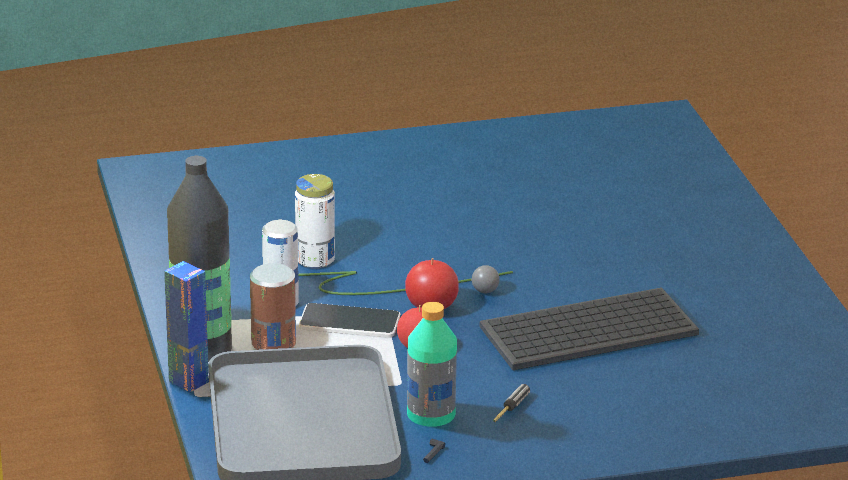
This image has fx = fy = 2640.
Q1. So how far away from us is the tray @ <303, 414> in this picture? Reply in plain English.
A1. Roughly 3.73 m.

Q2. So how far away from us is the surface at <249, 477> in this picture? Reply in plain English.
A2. Roughly 3.57 m.

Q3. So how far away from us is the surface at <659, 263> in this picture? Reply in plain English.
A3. Roughly 4.13 m.

